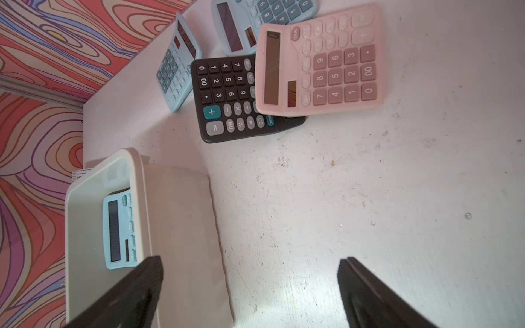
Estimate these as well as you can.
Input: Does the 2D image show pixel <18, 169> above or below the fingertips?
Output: above
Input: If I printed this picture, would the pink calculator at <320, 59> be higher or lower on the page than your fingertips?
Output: higher
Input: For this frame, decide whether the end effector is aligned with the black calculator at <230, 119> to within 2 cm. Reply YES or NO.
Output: NO
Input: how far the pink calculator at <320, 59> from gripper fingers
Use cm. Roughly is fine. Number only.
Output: 24
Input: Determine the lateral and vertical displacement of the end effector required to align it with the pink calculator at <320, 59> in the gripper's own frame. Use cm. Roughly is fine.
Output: right by 8 and up by 9
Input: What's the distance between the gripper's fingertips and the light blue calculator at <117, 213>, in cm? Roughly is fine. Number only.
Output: 34
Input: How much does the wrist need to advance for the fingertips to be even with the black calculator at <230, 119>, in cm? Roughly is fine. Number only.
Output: 19
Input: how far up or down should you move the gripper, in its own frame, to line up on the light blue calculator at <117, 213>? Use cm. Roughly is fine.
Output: down by 13
